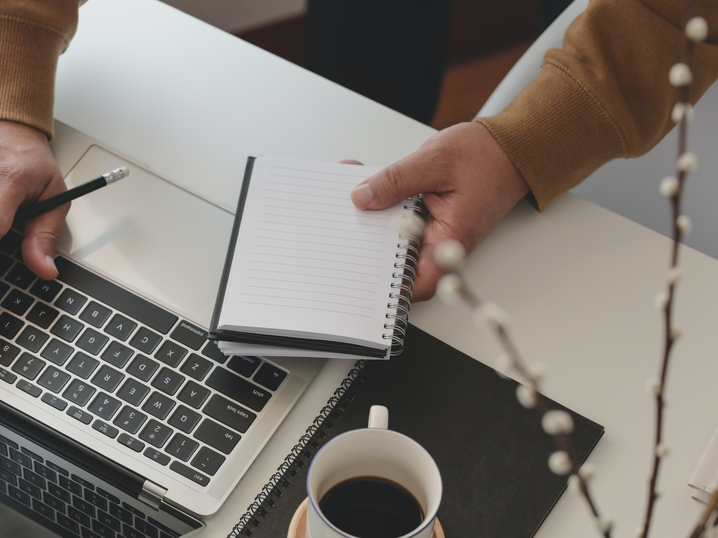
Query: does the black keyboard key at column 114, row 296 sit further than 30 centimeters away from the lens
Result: yes
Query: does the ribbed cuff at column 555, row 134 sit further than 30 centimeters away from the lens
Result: yes
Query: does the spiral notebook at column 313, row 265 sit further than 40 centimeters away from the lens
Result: yes
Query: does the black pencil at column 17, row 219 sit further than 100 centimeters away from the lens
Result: no
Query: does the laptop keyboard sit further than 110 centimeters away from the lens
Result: no
